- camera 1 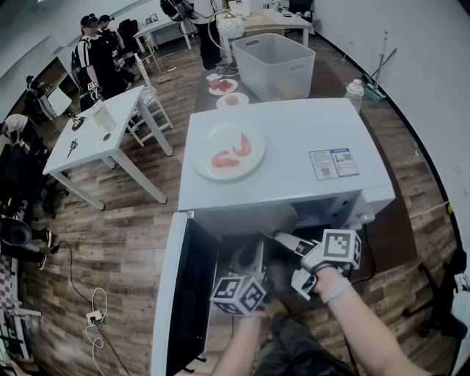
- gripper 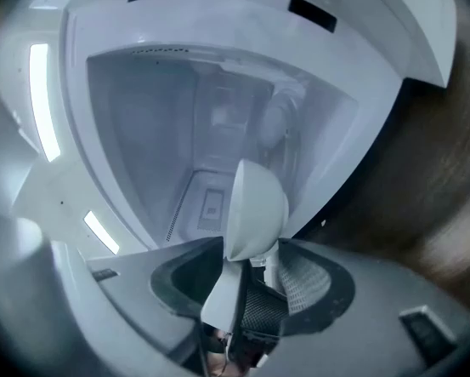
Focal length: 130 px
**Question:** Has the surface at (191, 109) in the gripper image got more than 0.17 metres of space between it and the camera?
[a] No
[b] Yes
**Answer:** b

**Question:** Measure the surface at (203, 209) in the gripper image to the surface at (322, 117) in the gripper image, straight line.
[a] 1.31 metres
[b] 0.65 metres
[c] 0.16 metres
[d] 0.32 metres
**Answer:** d

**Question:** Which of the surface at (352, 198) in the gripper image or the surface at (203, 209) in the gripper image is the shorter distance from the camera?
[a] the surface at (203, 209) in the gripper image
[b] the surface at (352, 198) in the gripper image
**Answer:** b

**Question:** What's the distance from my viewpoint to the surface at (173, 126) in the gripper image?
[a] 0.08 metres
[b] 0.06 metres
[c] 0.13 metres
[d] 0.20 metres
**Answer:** d

